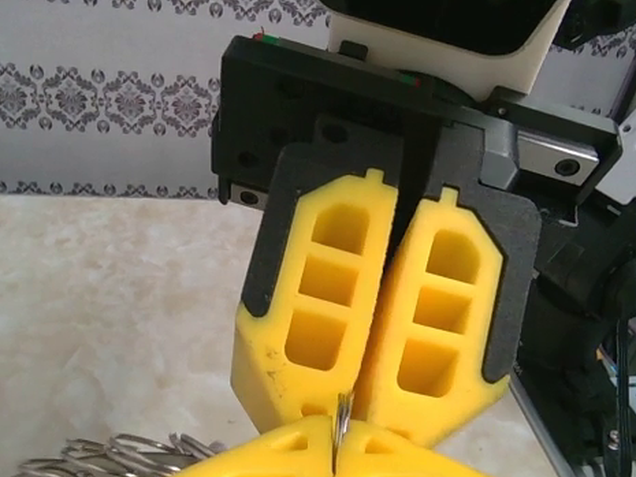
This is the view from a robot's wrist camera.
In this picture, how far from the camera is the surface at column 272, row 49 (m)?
0.125 m

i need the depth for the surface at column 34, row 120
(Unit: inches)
22.9 in

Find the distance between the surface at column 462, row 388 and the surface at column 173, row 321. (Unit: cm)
35.2 cm

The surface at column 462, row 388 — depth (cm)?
10.0 cm

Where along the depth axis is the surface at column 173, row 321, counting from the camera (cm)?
42.1 cm

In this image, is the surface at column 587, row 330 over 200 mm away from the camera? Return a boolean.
true

